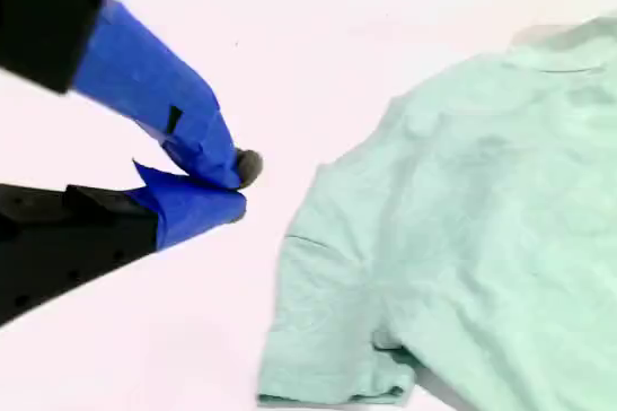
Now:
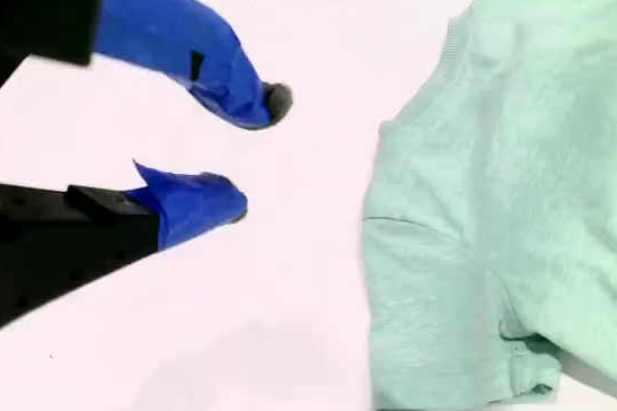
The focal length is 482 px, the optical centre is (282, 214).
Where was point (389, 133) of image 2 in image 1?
[324, 174]
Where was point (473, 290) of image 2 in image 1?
[360, 307]
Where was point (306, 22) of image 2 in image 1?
[279, 74]
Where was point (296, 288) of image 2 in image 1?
[212, 288]
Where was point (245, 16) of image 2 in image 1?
[229, 58]
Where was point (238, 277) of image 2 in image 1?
[162, 272]
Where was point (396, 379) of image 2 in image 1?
[279, 374]
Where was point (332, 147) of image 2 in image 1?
[275, 176]
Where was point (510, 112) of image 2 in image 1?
[420, 175]
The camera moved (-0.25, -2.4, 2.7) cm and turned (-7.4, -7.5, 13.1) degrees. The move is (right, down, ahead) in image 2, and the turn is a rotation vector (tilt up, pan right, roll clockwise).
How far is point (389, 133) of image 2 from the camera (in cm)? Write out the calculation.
In image 1: (324, 174)
Lens distortion: too large to triangulate
Estimated depth ~ 21.8 cm
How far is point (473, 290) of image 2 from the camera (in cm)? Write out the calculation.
In image 1: (360, 307)
Lens distortion: too large to triangulate
Estimated depth ~ 17.1 cm
